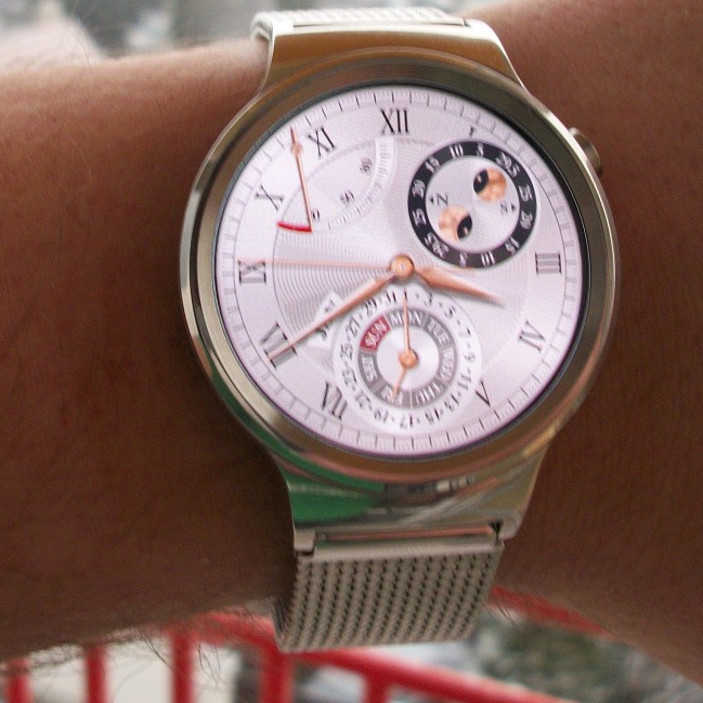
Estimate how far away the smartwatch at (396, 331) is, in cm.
15.0
